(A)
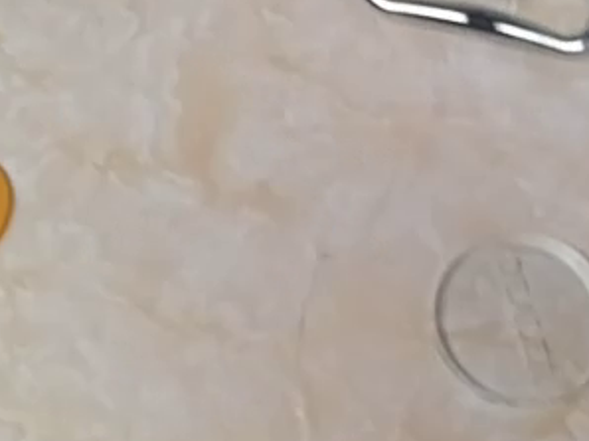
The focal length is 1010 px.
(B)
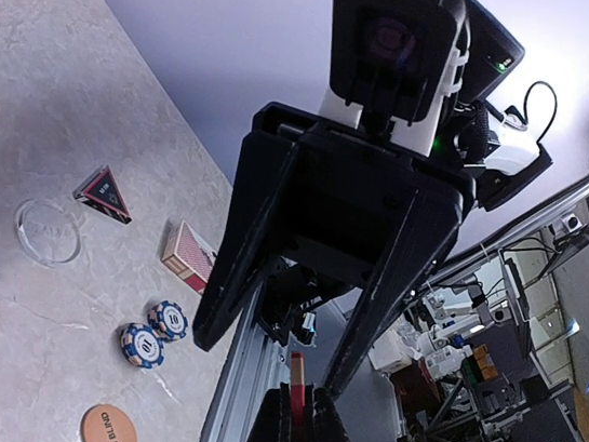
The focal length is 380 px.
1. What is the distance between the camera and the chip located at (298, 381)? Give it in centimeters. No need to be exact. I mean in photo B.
9
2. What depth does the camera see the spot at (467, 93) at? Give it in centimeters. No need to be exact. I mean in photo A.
38
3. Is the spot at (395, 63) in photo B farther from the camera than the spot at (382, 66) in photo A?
nope
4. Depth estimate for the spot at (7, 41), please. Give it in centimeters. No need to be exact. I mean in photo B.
31
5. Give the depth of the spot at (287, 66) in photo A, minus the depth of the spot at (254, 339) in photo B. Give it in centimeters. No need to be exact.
-11
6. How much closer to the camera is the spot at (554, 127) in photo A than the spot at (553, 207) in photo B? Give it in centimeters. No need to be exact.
34
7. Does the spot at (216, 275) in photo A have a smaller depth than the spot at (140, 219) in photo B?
yep
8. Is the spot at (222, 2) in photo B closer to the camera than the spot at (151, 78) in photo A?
nope
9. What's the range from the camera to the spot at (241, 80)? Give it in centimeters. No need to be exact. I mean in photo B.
68
